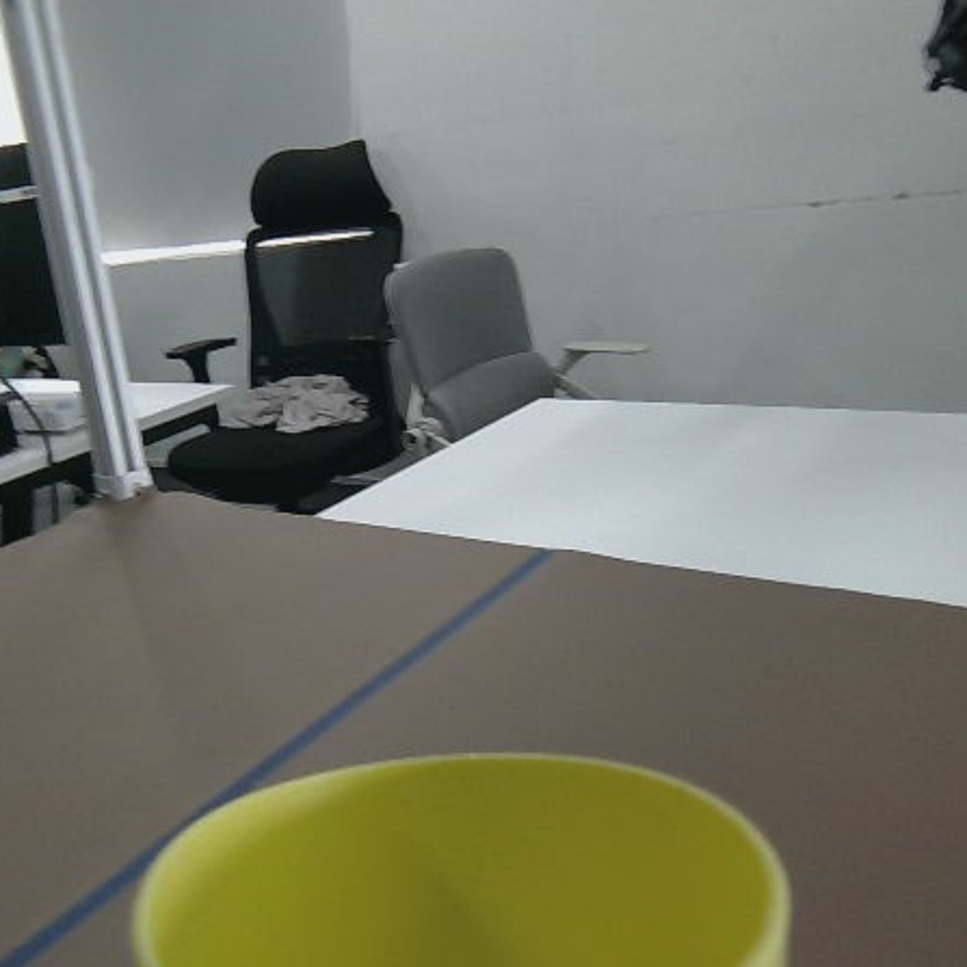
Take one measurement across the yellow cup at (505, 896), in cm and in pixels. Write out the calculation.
True size ~ 8.1 cm
Opposite edges: (139, 896), (788, 896)
Apparent size = 788 - 139 = 649 px
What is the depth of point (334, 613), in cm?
58.4
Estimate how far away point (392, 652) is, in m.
0.529
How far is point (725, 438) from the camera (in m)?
0.987
